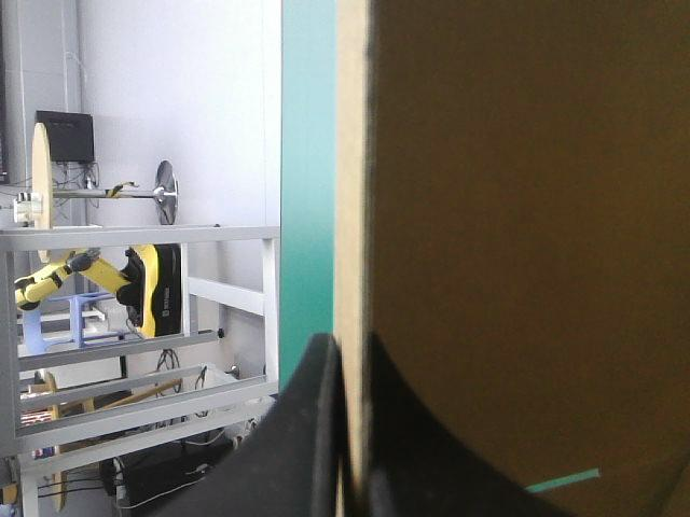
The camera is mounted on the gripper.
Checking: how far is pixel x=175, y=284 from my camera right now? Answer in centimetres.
320.8

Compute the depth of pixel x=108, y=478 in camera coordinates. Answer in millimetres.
2258

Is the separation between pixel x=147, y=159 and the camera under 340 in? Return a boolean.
True

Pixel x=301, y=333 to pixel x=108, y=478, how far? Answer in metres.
2.182

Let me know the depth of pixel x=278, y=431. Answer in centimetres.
7.9

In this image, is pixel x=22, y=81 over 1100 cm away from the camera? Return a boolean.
False

